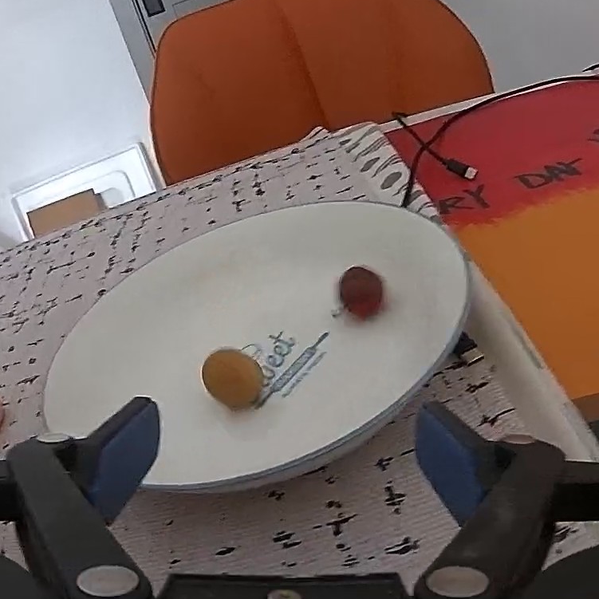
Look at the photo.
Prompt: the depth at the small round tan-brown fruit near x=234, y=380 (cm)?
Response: 26.0

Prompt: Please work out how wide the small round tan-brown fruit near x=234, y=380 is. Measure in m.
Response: 0.029

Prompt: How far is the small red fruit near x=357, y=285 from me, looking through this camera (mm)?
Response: 287

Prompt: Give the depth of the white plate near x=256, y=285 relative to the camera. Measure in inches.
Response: 13.3

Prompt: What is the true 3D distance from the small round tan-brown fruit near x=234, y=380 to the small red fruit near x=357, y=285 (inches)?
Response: 3.0

